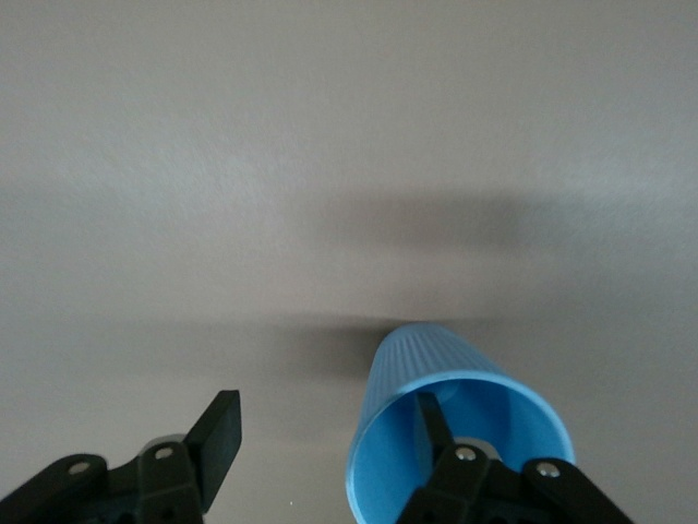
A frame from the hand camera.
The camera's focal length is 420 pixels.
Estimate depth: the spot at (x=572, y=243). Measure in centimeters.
The depth of the spot at (x=572, y=243) is 23.0 centimetres.
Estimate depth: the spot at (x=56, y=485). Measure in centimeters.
The depth of the spot at (x=56, y=485) is 9.7 centimetres.
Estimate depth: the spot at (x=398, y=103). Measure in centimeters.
The depth of the spot at (x=398, y=103) is 21.9 centimetres.
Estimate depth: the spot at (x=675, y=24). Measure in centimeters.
The depth of the spot at (x=675, y=24) is 21.1 centimetres.
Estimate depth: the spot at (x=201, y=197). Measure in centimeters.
The depth of the spot at (x=201, y=197) is 22.8 centimetres.
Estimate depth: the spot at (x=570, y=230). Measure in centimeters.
The depth of the spot at (x=570, y=230) is 22.9 centimetres.
